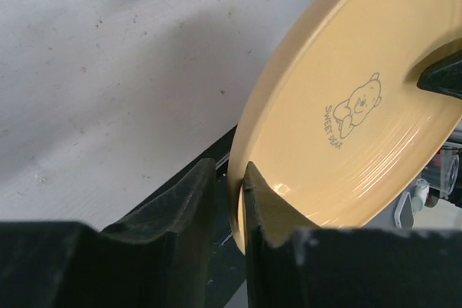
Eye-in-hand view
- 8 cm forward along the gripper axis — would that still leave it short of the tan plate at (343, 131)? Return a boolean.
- False
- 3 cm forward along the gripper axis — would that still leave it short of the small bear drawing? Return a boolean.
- True
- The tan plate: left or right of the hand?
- To reach the tan plate, the hand has to go right.
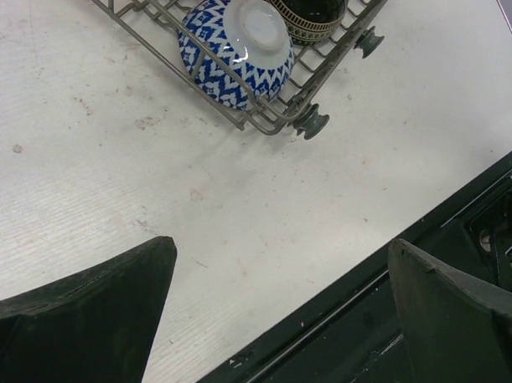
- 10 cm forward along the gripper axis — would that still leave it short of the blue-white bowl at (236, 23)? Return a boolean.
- True
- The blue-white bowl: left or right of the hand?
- To reach the blue-white bowl, the hand has to go left.
